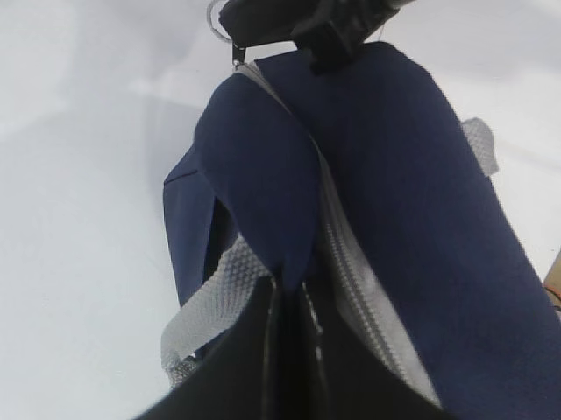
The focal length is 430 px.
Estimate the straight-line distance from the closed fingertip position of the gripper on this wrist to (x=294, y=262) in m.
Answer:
0.013

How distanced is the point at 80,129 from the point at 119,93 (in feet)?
0.145

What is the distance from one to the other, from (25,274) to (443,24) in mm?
418

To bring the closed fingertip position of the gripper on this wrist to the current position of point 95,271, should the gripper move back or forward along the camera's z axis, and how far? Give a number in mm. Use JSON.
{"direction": "forward", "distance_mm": 218}

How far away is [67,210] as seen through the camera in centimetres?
34.5

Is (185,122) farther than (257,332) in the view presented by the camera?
Yes

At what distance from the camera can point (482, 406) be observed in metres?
0.135

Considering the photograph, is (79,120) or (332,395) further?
(79,120)

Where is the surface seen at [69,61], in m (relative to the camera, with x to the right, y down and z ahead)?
(-0.177, -0.113, 0.364)

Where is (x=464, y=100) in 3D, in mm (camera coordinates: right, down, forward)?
(166, -86, 392)

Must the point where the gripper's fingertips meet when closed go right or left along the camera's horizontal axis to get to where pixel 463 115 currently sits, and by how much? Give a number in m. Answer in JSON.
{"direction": "right", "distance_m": 0.161}

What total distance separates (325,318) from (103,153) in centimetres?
31.0

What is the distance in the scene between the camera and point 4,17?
36.4 centimetres

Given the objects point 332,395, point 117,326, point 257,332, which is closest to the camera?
point 332,395

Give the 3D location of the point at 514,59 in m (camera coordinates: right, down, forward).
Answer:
(0.217, -0.126, 0.404)

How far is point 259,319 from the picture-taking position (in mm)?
92

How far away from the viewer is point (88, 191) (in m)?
0.349

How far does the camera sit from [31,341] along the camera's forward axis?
1.065 ft

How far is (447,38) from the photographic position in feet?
1.324

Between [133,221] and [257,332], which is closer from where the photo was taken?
[257,332]

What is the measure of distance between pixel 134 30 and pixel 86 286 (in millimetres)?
218

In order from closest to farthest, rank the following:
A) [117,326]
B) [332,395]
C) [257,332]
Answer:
[332,395]
[257,332]
[117,326]

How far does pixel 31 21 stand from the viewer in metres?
0.367

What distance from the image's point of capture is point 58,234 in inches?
13.44

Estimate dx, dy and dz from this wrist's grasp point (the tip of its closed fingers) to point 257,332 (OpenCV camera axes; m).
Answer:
(-0.007, -0.004, -0.033)

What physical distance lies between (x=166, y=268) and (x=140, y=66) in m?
0.171

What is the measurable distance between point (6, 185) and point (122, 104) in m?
0.111
